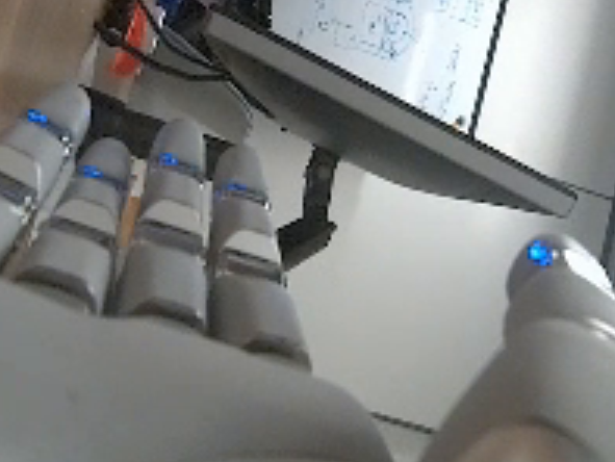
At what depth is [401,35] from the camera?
218.0cm

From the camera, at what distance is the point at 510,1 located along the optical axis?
239.4 centimetres

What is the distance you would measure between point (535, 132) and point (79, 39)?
2202mm

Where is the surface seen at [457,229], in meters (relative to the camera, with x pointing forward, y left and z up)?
(2.427, -0.523, 0.016)

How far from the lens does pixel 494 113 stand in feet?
7.925

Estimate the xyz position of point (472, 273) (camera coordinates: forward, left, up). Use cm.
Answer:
(244.4, -57.7, -12.4)

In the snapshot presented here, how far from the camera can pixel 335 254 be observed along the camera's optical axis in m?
2.384

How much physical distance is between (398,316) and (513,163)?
1827 mm

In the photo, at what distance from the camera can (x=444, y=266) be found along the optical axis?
7.976ft

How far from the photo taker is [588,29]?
2.434 m

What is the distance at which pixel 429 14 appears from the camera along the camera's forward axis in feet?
7.209

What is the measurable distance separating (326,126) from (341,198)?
5.627 feet

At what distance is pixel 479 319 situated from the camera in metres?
2.456

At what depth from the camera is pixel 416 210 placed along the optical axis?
7.899 ft

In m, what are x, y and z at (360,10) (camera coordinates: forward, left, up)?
(2.161, -0.171, 0.660)
